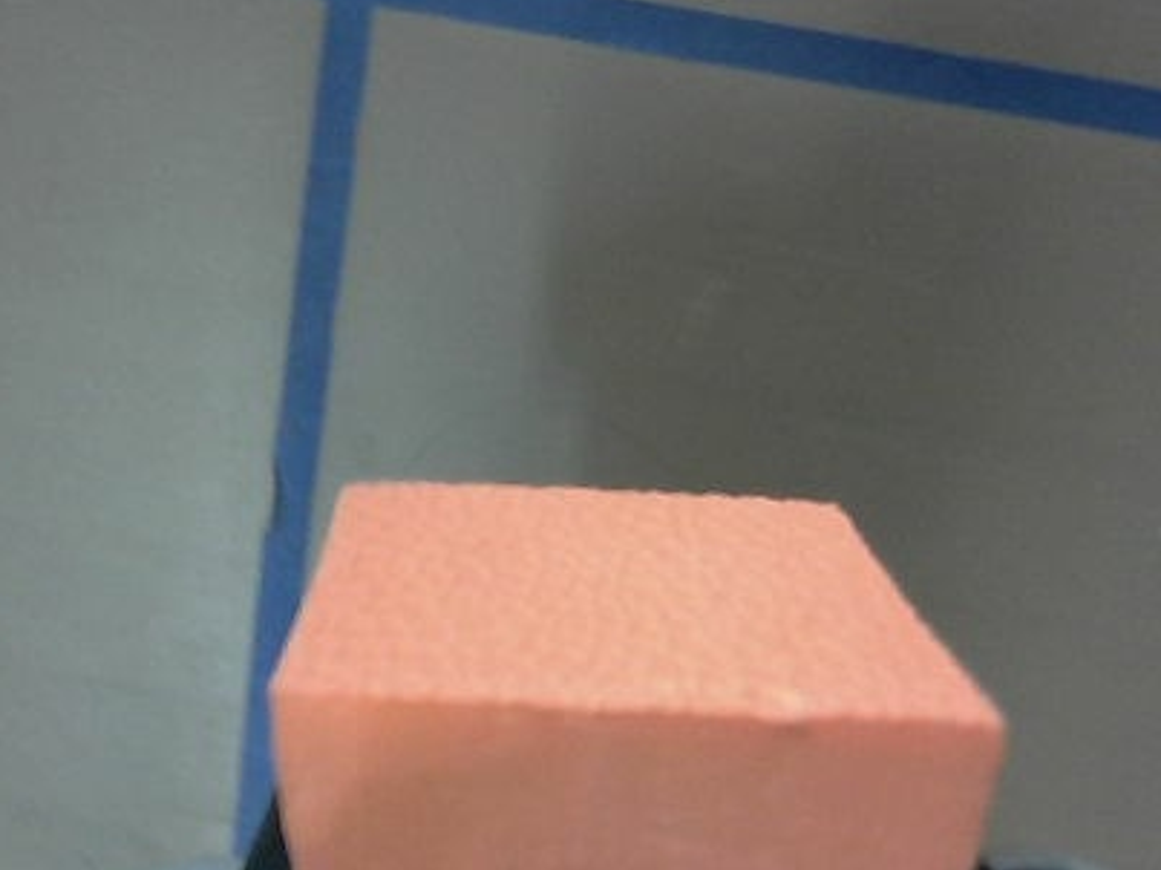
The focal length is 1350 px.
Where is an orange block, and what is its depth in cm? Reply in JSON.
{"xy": [640, 773], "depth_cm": 10.4}
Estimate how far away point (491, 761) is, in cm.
10.4
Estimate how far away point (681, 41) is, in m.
0.278
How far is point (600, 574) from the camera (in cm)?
12.5
